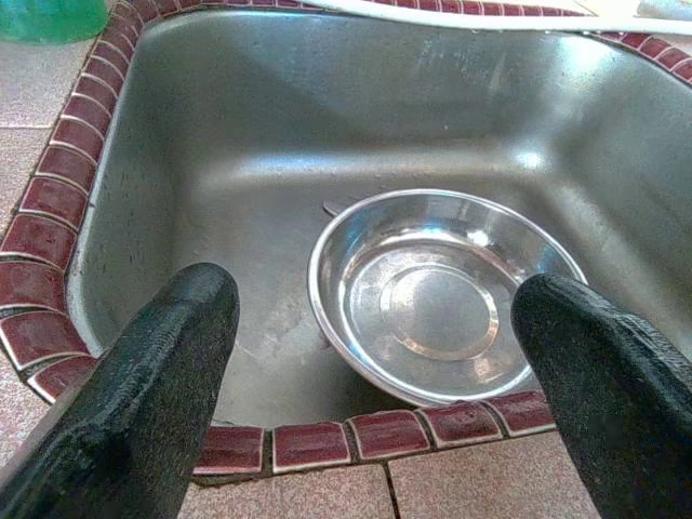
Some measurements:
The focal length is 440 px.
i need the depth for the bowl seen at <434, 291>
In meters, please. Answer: roughly 0.285 meters
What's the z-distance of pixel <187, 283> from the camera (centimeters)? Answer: roughly 8.7 centimeters
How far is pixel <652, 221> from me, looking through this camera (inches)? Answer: roughly 14.3 inches
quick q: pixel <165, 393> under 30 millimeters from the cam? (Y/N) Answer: N
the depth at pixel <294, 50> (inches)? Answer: roughly 13.5 inches
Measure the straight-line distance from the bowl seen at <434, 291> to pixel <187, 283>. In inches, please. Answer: roughly 8.6 inches
